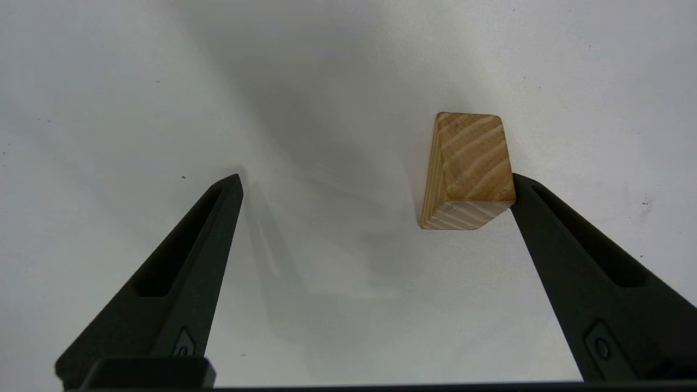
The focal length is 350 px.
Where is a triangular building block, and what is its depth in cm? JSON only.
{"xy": [468, 169], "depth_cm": 12.2}
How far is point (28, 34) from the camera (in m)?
0.111
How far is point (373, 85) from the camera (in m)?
0.124
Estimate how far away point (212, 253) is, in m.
0.094
